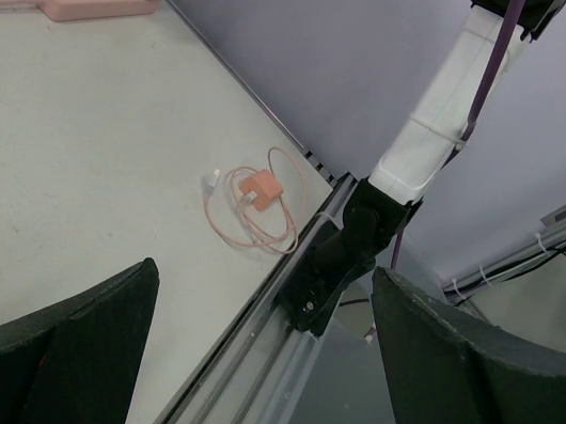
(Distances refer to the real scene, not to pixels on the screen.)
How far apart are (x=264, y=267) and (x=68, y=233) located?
0.710 ft

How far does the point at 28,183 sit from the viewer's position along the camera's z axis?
0.348 m

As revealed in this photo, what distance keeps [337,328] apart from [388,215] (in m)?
0.160

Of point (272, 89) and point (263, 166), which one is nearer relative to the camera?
point (263, 166)

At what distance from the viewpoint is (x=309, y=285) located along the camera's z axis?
19.38 inches

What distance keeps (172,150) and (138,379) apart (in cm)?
27.0

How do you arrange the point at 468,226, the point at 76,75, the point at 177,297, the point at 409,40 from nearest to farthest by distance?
the point at 177,297 < the point at 76,75 < the point at 409,40 < the point at 468,226

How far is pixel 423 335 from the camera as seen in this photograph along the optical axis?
0.094 metres

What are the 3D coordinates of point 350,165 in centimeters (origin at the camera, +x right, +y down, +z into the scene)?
(12.7, -8.7, 78.7)

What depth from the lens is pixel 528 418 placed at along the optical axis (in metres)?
0.054

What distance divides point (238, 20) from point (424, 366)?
30.09 inches

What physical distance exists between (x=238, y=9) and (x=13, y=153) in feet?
1.696

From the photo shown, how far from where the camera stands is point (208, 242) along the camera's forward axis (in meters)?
0.450

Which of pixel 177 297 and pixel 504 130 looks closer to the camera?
pixel 177 297

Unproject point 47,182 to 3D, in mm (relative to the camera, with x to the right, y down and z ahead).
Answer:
(-205, -26, 360)

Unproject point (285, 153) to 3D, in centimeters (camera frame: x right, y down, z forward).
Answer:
(0.4, -9.4, 67.8)

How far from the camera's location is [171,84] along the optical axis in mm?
569

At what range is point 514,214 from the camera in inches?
28.29

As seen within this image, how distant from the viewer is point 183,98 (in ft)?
1.871

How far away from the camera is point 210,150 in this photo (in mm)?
546

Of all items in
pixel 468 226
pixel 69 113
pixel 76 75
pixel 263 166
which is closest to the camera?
pixel 69 113

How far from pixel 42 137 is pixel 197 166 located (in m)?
0.173

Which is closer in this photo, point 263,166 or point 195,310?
point 195,310
